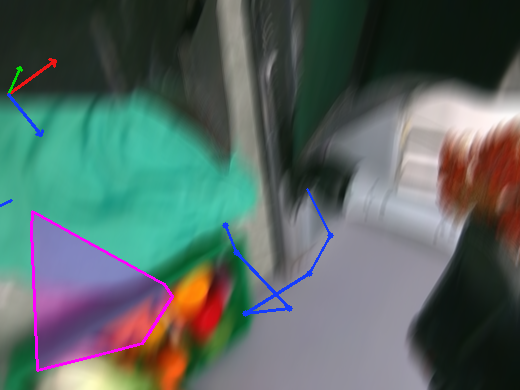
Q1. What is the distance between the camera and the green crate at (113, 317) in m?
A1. Roughly 0.428 m.

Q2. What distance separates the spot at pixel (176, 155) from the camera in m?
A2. Its depth is about 0.462 m.

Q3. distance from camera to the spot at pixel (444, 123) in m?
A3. Somewhere near 2.082 m.

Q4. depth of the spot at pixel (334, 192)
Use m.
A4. Its depth is about 0.575 m.

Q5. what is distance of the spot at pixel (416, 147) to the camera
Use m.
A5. Looks like 1.439 m.

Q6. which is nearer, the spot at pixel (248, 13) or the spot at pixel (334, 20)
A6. That's the spot at pixel (334, 20).

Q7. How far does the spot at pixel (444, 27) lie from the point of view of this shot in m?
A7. Roughly 0.041 m from the viewpoint.

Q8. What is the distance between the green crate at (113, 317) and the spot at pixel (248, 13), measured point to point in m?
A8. Roughly 0.477 m in a straight line.

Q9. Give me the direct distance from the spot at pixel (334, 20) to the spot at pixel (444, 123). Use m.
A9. I get 2.392 m.

